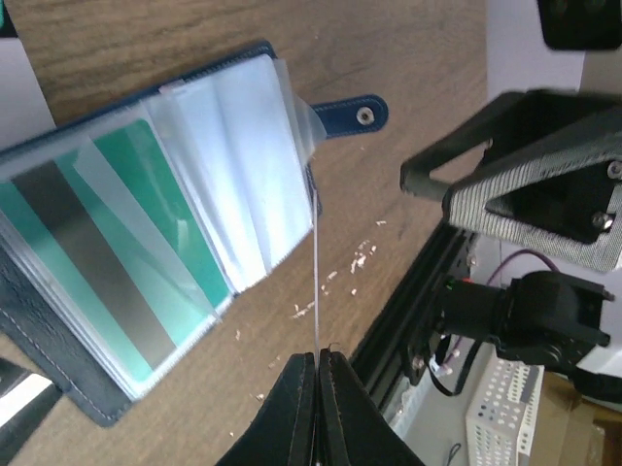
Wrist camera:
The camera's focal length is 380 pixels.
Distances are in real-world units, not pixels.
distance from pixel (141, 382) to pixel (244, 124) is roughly twelve centimetres
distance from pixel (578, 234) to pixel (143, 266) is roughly eighteen centimetres
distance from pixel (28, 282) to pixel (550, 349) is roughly thirty-nine centimetres
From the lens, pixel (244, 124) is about seventeen centimetres away.
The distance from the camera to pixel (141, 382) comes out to fifteen centimetres.
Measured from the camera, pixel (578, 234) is sixteen centimetres away.
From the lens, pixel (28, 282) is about twelve centimetres away.
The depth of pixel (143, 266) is fourteen centimetres.
